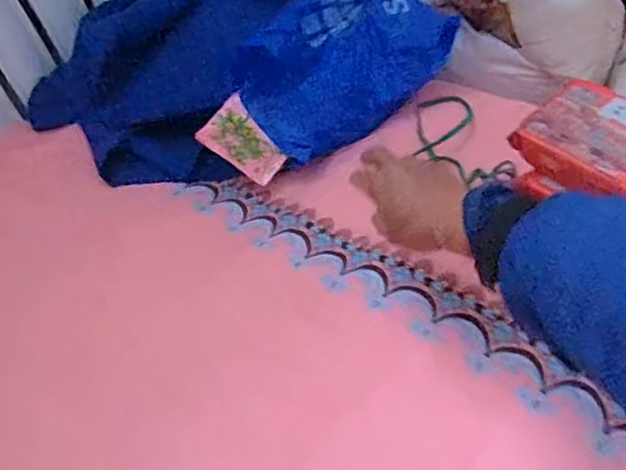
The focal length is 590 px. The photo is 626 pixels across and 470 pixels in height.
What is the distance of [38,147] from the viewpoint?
0.899 meters

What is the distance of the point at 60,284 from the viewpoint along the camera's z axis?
74.1 cm

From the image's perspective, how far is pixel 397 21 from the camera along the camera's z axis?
2.485 feet

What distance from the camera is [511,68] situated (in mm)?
902

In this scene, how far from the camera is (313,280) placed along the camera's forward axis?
0.635 meters

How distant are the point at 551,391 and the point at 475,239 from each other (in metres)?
0.178

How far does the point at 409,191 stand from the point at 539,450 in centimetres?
23.4

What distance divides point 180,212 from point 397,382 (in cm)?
37.3

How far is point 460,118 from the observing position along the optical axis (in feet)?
2.455

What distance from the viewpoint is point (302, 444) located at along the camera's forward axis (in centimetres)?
52.5

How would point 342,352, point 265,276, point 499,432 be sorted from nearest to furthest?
point 499,432, point 342,352, point 265,276

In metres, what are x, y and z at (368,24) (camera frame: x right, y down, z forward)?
(0.076, -0.275, 0.766)

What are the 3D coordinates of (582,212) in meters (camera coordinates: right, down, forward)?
(0.163, -0.014, 0.331)

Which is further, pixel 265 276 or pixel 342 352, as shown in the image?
pixel 265 276

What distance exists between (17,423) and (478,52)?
776 mm

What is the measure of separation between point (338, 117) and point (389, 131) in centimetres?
7.1

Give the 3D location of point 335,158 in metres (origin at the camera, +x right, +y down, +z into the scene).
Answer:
(0.034, -0.099, 0.766)

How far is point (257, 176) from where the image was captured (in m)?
0.756

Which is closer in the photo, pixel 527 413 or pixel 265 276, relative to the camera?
pixel 527 413

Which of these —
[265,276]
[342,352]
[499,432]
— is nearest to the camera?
[499,432]

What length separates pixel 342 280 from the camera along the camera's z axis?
24.37 inches

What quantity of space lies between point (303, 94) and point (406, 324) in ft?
1.139
